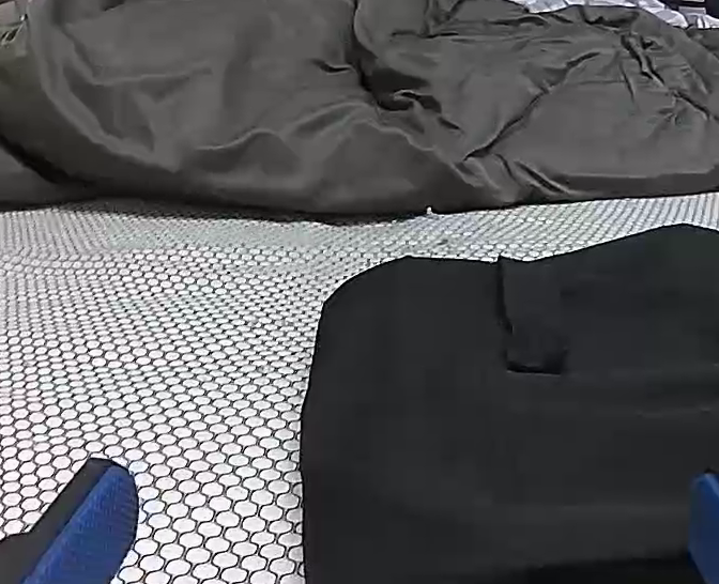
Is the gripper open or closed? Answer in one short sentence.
The gripper is open.
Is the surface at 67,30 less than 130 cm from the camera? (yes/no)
yes
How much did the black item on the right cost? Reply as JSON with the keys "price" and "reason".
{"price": null, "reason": "The photo doesn't show what the black item cost."}
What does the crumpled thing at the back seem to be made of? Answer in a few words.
Soft, smooth fabric.
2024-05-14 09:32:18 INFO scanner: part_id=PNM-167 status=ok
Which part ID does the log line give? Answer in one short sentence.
The part ID is PNM-167.
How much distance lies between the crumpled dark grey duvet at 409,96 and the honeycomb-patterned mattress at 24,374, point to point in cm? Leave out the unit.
52.1
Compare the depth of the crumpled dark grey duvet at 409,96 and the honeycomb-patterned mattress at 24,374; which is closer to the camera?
honeycomb-patterned mattress
